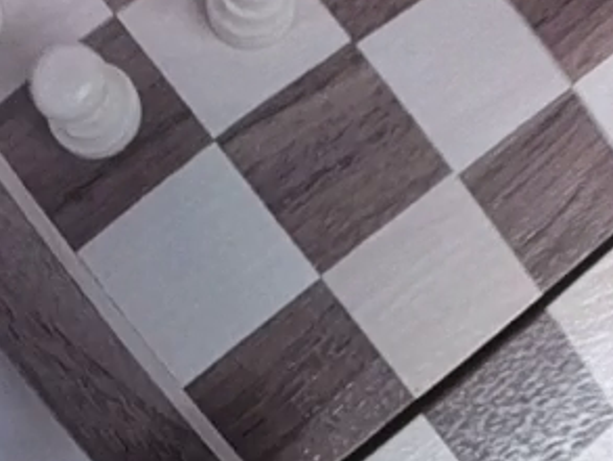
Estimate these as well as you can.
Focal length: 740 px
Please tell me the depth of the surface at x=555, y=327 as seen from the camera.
133 mm
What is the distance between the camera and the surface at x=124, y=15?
127 mm
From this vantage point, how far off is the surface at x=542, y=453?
131 mm
